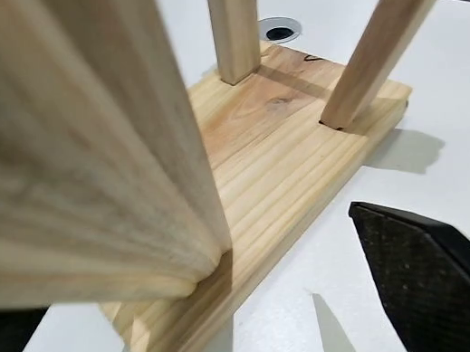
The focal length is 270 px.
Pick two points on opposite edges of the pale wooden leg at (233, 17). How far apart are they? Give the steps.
Actual size ≈ 3.4 cm
Edge pixels: (211, 19), (257, 16)
Size in the image = √((257 - 211)² + (19 - 16)²) = 46 px
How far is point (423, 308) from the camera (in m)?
0.06
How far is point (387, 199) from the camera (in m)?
0.17
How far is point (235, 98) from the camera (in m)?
0.22
